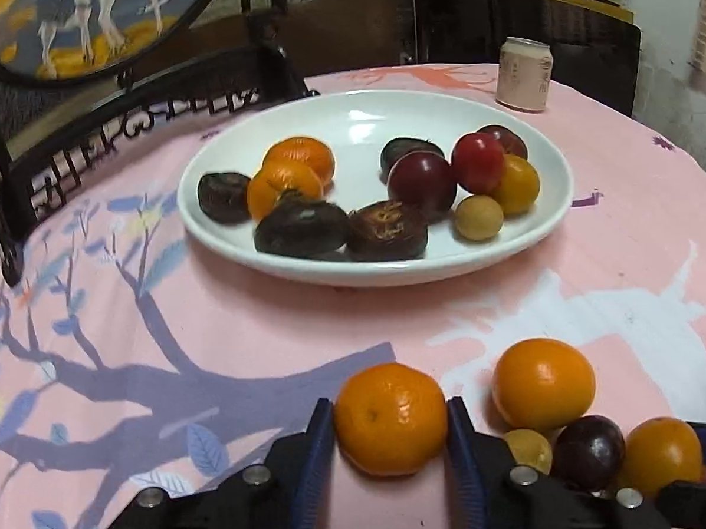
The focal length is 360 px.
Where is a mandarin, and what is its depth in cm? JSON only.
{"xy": [391, 407], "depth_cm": 10.7}
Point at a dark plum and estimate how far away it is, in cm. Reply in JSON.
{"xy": [591, 451], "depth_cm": 9.6}
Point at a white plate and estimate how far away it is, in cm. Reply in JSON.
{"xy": [364, 118], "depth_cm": 29.1}
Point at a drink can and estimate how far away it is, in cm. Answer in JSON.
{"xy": [526, 74], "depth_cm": 32.6}
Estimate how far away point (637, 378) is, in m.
0.138
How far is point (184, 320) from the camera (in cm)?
16.1
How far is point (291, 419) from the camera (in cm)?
13.2
